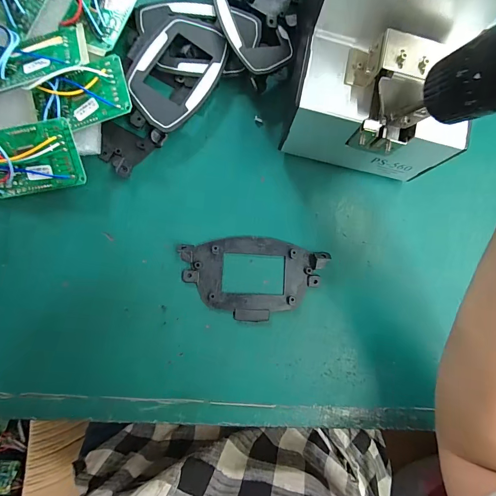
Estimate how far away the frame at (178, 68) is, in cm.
26.8
